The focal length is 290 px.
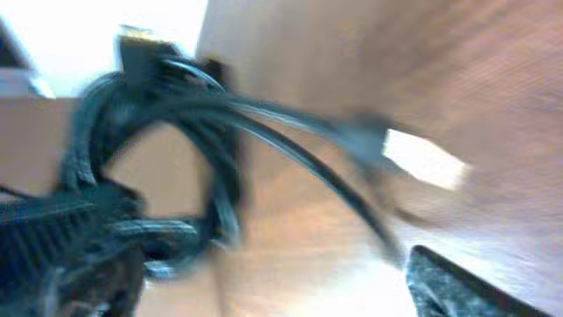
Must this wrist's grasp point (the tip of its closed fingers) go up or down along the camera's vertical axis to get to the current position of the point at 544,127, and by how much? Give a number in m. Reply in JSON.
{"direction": "up", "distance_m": 0.048}

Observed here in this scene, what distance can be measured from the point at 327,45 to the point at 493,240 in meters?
0.194

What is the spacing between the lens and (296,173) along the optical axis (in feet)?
1.092

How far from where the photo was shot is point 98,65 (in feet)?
2.343

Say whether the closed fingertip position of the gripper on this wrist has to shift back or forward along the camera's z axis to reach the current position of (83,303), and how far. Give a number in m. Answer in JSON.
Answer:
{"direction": "back", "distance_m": 0.037}

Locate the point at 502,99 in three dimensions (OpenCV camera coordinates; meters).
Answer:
(0.111, -0.029, 0.141)

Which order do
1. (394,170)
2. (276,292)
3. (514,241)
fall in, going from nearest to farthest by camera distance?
(514,241) → (394,170) → (276,292)

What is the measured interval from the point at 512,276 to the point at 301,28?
262 millimetres

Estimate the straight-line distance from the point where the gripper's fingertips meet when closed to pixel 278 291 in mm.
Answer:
362

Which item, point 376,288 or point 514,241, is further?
point 376,288

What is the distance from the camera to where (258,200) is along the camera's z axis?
1.482ft

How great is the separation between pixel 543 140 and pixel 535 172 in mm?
15

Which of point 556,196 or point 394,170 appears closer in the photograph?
point 556,196

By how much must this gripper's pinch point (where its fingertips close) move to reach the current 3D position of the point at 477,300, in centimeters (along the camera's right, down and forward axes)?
(4.2, -0.4, -3.5)

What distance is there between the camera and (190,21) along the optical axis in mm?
647

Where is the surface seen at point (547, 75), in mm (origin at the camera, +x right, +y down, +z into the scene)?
(118, -36, 125)

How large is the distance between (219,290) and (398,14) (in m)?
0.795

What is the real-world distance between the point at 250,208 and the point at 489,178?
38.4 centimetres

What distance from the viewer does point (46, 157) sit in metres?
0.722

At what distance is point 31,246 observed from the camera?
124 millimetres

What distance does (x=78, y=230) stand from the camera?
0.129 metres

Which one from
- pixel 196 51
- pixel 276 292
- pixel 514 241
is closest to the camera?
pixel 514 241

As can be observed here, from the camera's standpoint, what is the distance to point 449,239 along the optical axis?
0.571 ft

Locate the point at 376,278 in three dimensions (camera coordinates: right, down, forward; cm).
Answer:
(8.0, 10.0, 23.4)

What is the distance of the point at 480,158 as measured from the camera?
15.3 centimetres

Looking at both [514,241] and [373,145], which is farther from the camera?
[373,145]

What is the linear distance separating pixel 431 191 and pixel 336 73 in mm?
127
